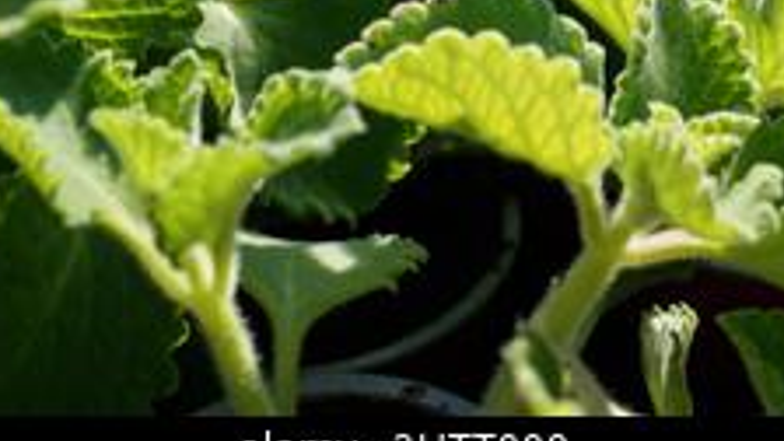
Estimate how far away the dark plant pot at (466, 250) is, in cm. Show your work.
Endpoints: (500, 157), (400, 376)
Physical span ≈ 4.2 cm
Span in pixels = √((500 - 400)² + (376 - 157)²) = 241 px
Focal length ≈ 2220 px
Depth = focal length × physical span / span in pixels = 2220 × 4.2 / 241 = 38.7 cm
